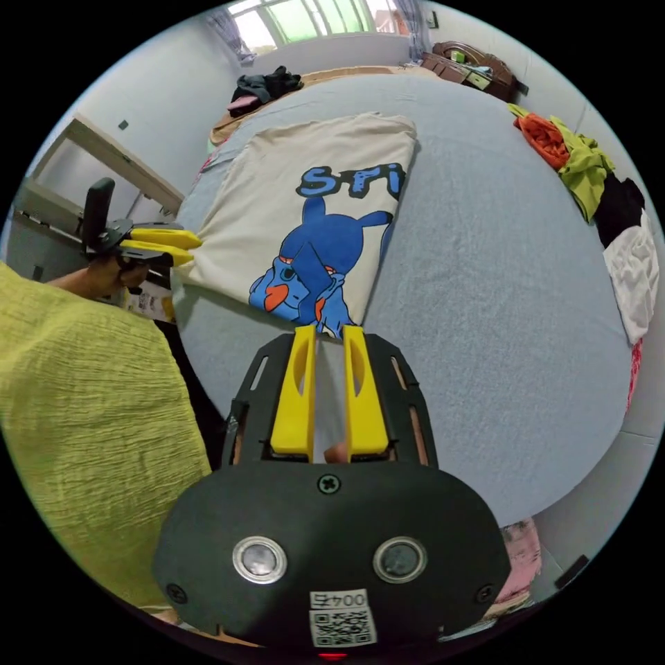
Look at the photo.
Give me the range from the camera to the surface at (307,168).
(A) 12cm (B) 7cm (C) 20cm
(C)

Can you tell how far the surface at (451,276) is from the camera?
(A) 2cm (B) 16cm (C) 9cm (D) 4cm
(B)

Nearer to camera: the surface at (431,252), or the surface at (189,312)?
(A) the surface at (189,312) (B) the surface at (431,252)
(B)

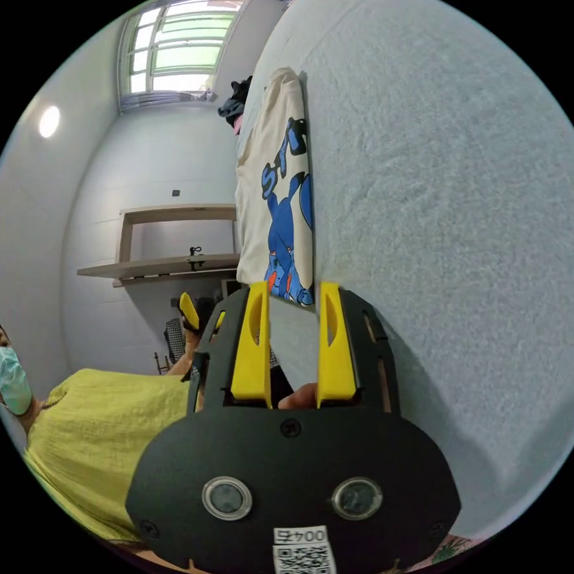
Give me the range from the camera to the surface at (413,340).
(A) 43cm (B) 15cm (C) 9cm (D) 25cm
(C)

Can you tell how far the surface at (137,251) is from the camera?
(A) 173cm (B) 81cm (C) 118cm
(A)

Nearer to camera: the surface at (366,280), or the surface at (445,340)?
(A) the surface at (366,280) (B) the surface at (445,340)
(B)

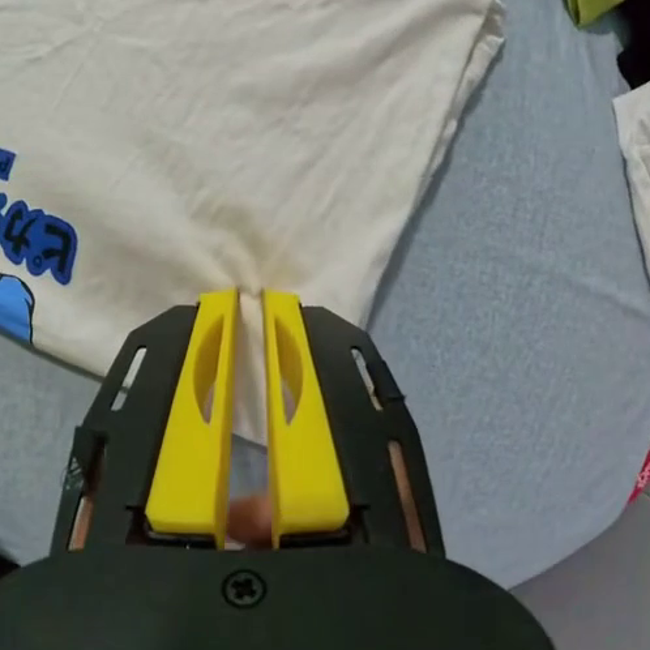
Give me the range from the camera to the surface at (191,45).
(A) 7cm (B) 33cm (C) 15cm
(C)

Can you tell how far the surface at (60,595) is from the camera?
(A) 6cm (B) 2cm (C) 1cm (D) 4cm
(D)

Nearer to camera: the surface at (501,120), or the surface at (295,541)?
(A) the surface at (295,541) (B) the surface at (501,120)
(A)

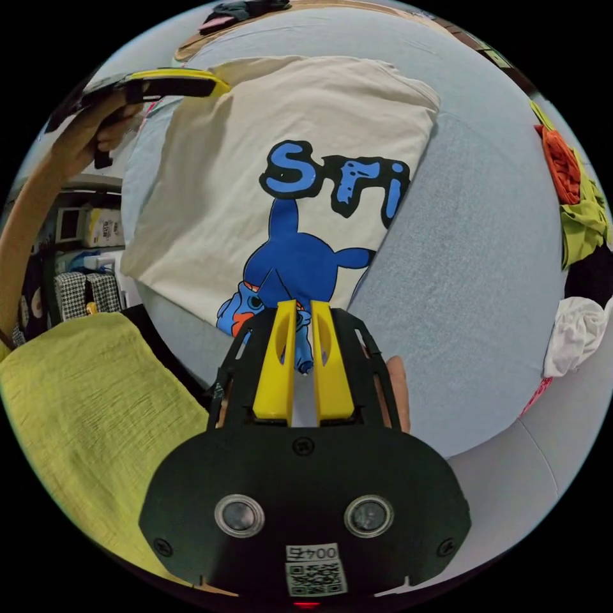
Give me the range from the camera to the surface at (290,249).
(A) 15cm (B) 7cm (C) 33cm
(A)

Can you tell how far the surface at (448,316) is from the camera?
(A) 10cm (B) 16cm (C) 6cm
(B)

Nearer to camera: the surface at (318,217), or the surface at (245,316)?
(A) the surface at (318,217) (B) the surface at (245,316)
(A)

